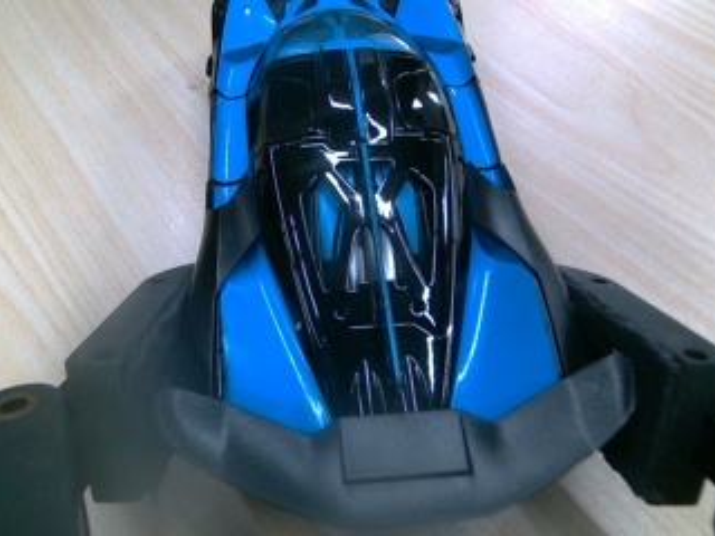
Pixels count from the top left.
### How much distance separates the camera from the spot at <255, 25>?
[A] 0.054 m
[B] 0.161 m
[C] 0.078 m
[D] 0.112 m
[D] 0.112 m

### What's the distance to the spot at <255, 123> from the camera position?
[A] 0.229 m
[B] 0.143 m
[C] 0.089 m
[C] 0.089 m

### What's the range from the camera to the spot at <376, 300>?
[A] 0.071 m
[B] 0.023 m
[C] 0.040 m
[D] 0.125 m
[A] 0.071 m

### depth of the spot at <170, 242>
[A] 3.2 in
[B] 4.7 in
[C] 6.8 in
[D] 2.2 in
[B] 4.7 in

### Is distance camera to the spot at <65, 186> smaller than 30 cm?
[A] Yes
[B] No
[A] Yes

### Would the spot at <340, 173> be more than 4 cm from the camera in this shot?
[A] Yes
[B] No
[A] Yes

